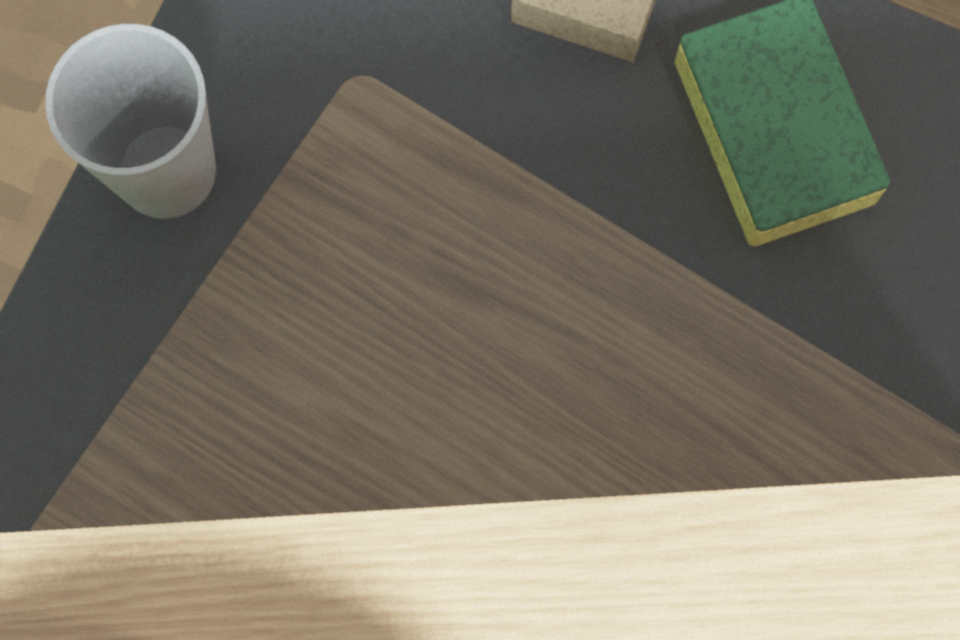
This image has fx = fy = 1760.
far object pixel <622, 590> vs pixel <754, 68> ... Pixel <754, 68>
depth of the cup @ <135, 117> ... 869 mm
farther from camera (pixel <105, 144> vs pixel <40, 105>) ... Pixel <40, 105>
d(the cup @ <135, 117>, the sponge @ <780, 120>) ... 316 mm
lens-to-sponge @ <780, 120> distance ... 856 mm
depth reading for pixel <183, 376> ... 860 mm
